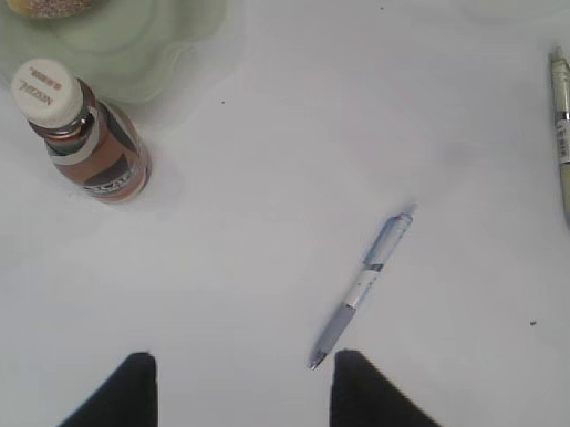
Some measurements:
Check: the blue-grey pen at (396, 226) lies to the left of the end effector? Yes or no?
No.
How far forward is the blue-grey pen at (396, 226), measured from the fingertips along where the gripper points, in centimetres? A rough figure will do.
30
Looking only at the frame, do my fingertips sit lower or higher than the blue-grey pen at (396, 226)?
Lower.
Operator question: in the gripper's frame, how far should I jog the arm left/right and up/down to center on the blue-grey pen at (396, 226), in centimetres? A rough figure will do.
right 12, then down 6
